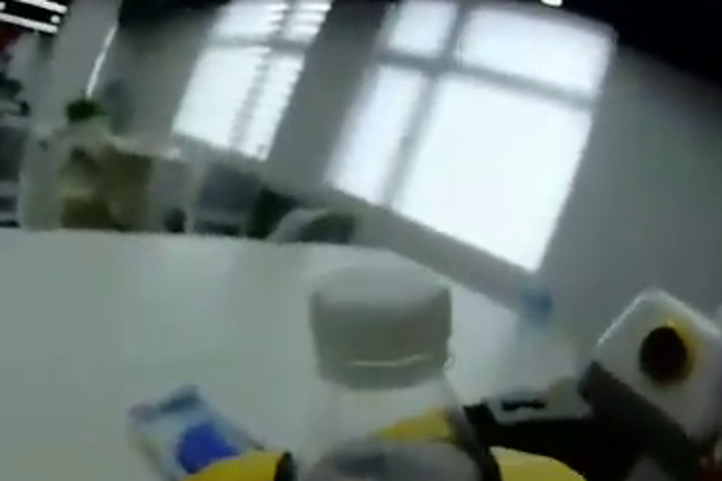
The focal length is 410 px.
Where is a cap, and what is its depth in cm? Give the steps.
Pixel: (379, 321)
Edge pixels: (311, 328), (450, 328)
Apparent span = 450 - 311 = 139 px
Actual span: about 2.9 cm
Distance = focal length * actual span / apparent span = 410 * 2.9 / 139 = 8.6 cm
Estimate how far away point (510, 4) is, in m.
2.34
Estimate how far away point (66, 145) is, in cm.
220.1
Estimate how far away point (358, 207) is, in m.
2.96
